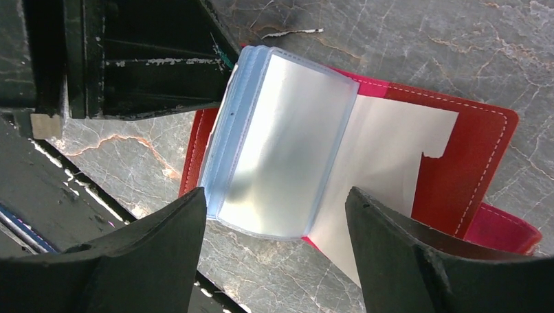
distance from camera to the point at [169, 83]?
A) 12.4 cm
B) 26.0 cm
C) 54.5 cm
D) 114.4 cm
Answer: A
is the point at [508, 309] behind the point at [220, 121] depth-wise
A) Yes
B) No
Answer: B
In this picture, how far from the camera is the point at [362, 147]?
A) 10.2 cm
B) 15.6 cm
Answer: B
